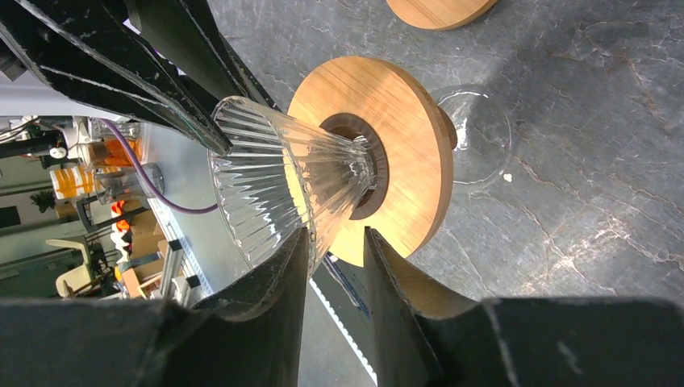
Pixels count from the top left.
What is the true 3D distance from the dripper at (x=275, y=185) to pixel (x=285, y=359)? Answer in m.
About 0.129 metres apart.

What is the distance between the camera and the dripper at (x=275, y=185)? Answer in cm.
It's roughly 19.9 centimetres from the lens.

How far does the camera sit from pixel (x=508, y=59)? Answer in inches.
About 10.2 inches.

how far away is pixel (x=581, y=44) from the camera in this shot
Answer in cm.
Pixel (x=581, y=44) sits about 22.7 centimetres away.

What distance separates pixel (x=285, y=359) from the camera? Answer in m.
That's 0.080 metres.

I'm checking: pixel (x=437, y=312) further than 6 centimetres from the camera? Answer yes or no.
No

